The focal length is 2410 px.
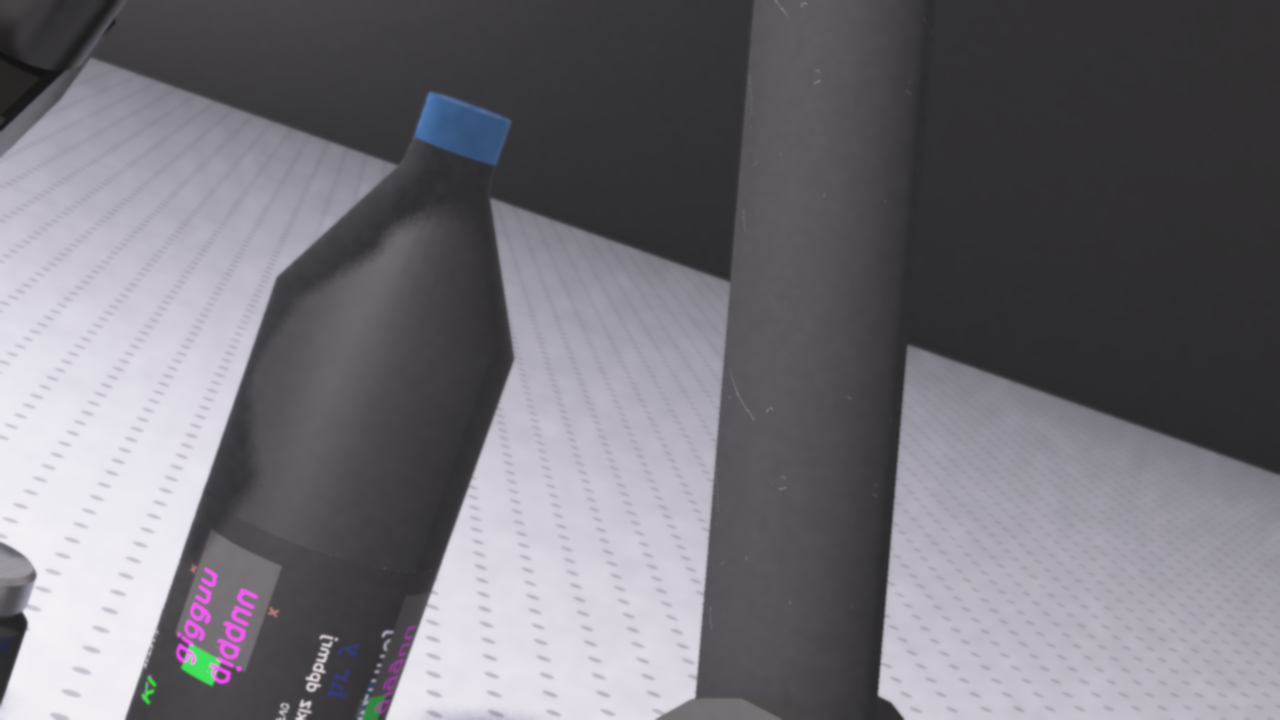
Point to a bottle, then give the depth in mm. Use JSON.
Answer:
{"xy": [345, 451], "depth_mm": 808}

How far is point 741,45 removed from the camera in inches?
165.47

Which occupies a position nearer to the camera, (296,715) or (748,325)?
(748,325)

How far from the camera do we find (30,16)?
69.0 centimetres

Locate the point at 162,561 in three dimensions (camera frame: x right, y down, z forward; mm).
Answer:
(-259, 109, 1308)

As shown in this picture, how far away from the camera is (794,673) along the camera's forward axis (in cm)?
57.5

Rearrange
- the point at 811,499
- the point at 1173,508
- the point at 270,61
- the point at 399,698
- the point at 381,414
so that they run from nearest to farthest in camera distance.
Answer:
the point at 811,499 < the point at 381,414 < the point at 399,698 < the point at 1173,508 < the point at 270,61

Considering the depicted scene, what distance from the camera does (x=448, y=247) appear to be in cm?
81.8

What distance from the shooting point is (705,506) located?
80.63 inches

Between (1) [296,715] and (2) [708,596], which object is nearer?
(2) [708,596]

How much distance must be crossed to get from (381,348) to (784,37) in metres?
0.26

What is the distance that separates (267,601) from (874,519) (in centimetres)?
30.0

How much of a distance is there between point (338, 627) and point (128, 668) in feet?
1.08

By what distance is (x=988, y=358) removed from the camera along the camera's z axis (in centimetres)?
433.7

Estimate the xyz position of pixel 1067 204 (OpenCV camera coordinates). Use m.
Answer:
(0.762, -0.277, 4.303)

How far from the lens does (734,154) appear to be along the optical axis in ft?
13.89

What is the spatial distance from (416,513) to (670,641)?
73.4cm

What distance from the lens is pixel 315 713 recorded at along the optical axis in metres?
0.83
